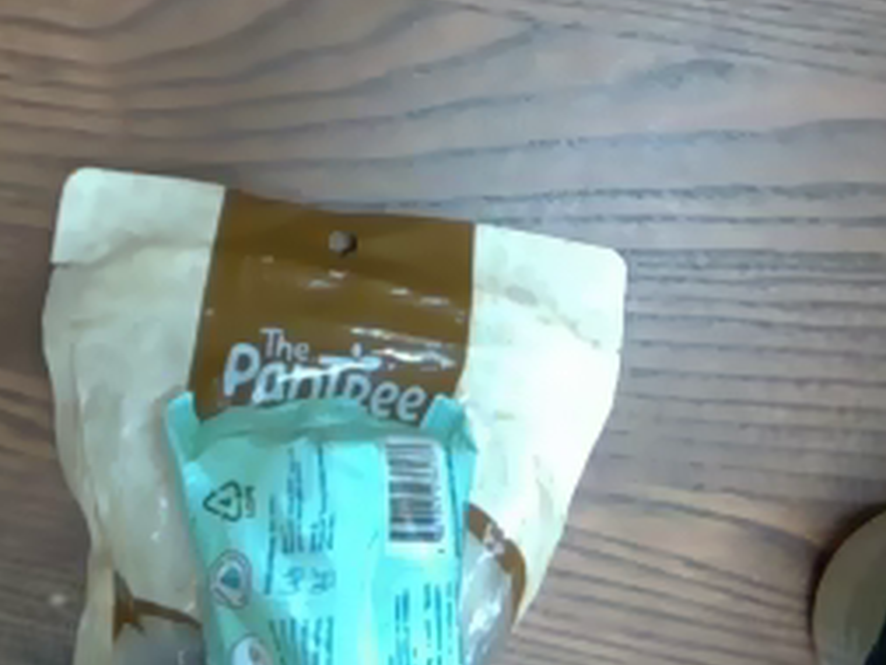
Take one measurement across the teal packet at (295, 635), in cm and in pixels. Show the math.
Physical size ≈ 5.9 cm
Endpoints: (206, 638), (455, 632)
Size in the image = √((455 − 206)² + (638 − 632)²) = 249 px
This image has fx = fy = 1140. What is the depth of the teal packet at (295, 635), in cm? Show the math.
Distance = focal length × physical size / size in the image = 1140 × 5.9 / 249 = 27.0 cm
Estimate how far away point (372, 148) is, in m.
0.32
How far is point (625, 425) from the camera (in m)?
0.31
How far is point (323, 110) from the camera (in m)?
0.32
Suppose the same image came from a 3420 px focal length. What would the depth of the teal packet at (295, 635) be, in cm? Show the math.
Distance = focal length × physical size / size in the image = 3420 × 5.9 / 249 = 81.0 cm
